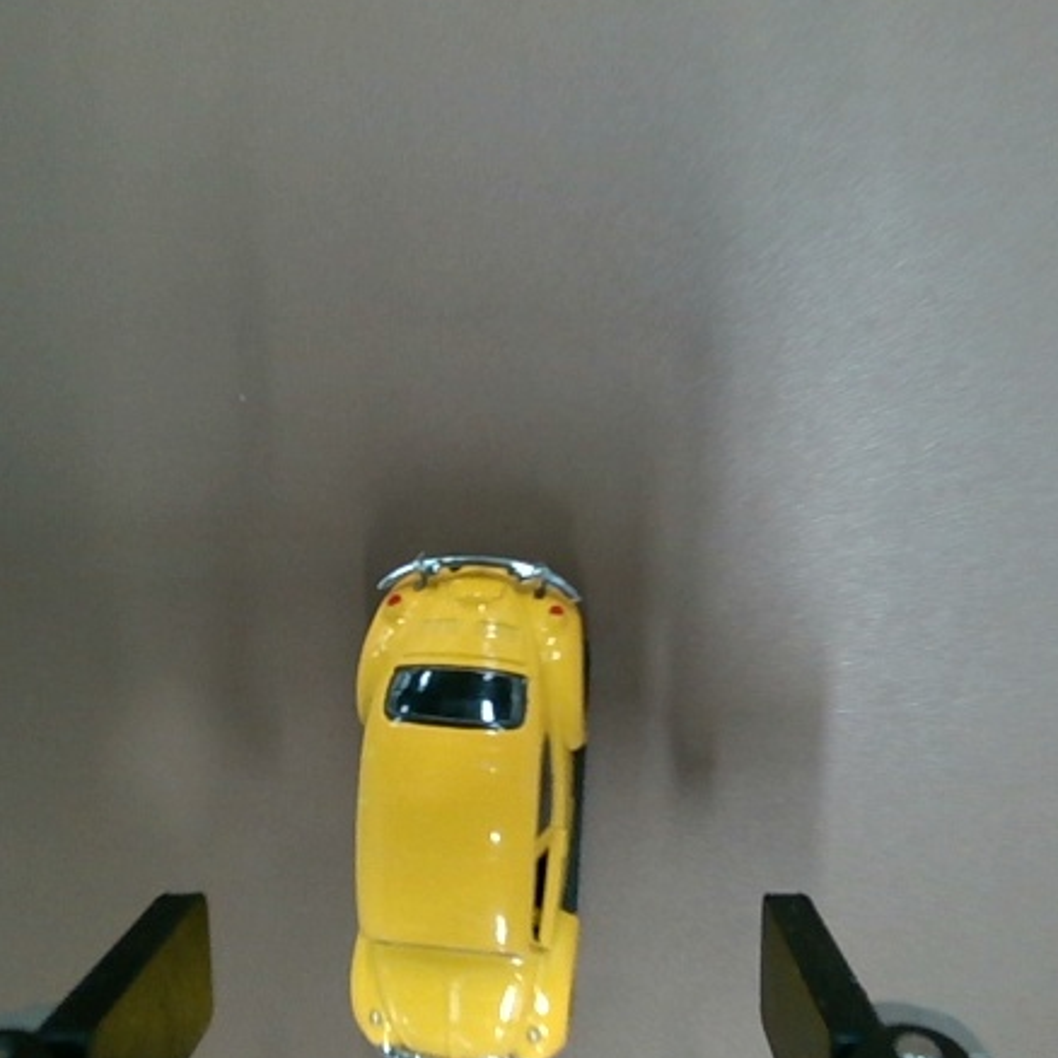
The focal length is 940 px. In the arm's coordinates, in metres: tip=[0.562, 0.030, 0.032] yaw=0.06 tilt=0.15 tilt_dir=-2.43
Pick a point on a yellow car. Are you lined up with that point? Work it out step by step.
Yellow car: at (472, 675)
Where the gripper would land: (495, 888)
Offset right in the image ~ -0.005 m
Offset up in the image ~ 0.037 m
Image right, in the arm's axes = (cos(yaw), sin(yaw)) = (cos(0.06), sin(0.06)) = (0.998, 0.060)
Image up, in the arm's axes = (-sin(yaw), cos(yaw)) = (-0.060, 0.998)
Move = offset right * image right + offset up * image up = -0.005 * (0.998, 0.060) + 0.037 * (-0.060, 0.998) = (-0.007, 0.037) m
New position = tip + move = (0.562, 0.030) + (-0.007, 0.037) = (0.555, 0.067) m
Length of the move = sqrt((-0.007)**2 + 0.037**2) = 0.038 m
Lined up (within 0.02 m)? 0.038 >= 0.02, so no
